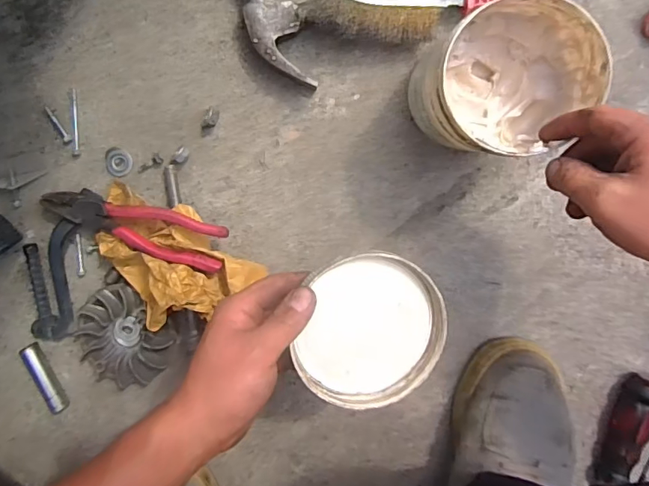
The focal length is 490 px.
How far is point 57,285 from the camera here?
0.474 m

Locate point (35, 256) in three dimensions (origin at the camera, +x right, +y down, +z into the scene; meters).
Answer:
(-0.305, 0.015, 0.471)

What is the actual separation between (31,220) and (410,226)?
1.333 feet

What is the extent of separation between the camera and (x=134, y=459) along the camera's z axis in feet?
1.018

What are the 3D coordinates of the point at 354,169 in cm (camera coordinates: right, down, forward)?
(2.7, -7.7, 50.2)

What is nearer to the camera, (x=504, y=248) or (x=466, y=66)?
(x=466, y=66)

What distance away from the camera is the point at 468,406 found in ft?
1.733

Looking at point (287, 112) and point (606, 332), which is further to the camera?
point (606, 332)

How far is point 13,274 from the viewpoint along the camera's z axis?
494 millimetres

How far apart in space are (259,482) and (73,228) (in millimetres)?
343

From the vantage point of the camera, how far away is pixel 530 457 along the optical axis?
0.504 m

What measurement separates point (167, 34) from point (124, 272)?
0.253 meters

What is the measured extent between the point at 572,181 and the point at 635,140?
42mm

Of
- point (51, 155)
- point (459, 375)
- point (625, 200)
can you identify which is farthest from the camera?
point (459, 375)

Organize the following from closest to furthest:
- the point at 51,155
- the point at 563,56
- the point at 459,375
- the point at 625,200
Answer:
the point at 625,200, the point at 563,56, the point at 51,155, the point at 459,375

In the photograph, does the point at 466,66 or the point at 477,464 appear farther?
the point at 477,464

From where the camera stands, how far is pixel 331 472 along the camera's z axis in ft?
1.845

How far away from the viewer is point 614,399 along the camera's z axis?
0.554 m

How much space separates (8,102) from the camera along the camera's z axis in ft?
1.503

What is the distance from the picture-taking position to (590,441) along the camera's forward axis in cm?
55.6

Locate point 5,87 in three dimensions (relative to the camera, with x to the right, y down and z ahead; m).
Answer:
(-0.341, -0.166, 0.454)

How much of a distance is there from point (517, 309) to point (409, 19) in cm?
30.9

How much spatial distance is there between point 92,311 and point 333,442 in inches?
11.54
